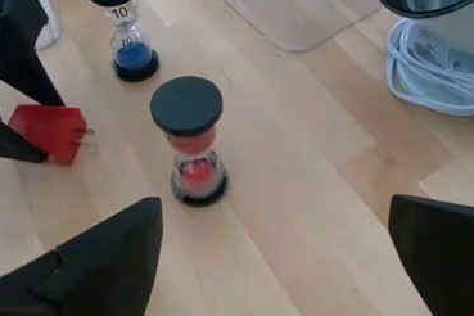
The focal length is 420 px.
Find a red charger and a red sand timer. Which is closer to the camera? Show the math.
Red charger: pixel (52, 126), depth ≈ 34.7 cm
Red sand timer: pixel (185, 103), depth ≈ 26.7 cm
Compare the depths: 26.7 < 34.7
Answer: red sand timer
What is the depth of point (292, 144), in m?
0.368
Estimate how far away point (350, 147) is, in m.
0.365
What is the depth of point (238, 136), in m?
0.374
